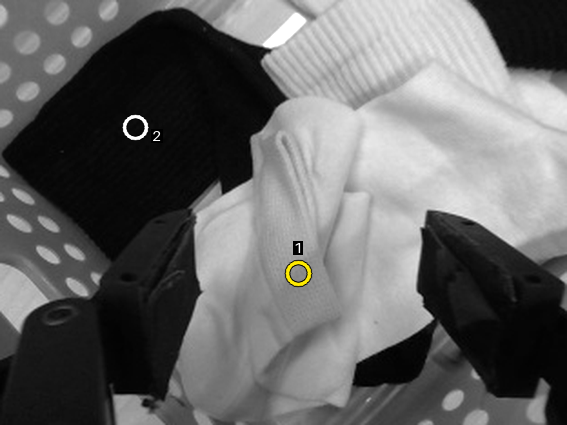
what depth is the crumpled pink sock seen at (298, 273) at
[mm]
126 mm
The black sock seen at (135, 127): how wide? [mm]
98 mm
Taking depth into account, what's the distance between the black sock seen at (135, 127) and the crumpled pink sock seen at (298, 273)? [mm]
93 mm
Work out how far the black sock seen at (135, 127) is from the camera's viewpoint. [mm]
163 mm
